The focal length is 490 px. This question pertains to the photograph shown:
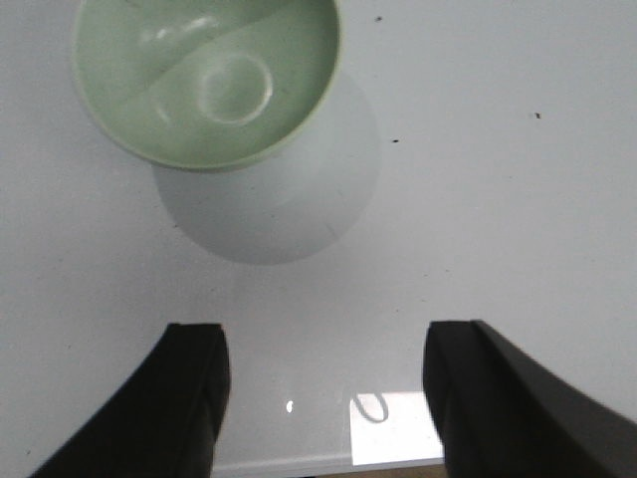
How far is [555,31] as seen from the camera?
0.314 metres

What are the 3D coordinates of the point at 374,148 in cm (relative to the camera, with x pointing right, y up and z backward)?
(3.6, 4.8, -29.9)

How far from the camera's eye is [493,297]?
28.4 centimetres

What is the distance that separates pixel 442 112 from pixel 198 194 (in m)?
0.157

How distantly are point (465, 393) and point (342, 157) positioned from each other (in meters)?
0.222

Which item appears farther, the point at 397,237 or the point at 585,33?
the point at 585,33

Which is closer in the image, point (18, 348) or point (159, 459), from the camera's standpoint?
point (159, 459)

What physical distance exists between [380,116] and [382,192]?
0.159 feet

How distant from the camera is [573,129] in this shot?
0.993ft

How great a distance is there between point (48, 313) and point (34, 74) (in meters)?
0.146

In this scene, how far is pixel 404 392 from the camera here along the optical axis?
27.5cm

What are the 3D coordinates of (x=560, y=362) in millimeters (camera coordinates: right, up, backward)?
(138, -76, -279)

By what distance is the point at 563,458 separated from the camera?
0.070m

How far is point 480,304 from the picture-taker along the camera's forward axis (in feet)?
0.930

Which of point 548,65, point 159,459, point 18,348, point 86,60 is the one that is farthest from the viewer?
point 548,65

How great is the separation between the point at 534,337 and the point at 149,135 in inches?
9.76

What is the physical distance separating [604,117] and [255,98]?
8.49 inches

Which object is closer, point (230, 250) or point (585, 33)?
point (230, 250)

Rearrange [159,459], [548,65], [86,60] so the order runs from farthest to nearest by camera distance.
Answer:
[548,65] > [86,60] > [159,459]

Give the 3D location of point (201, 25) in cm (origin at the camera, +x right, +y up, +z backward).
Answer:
(-7.2, 12.8, -31.2)

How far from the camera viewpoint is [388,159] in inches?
11.72

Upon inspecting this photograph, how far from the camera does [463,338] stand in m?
0.103

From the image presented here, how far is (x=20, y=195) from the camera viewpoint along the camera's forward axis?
0.291 meters
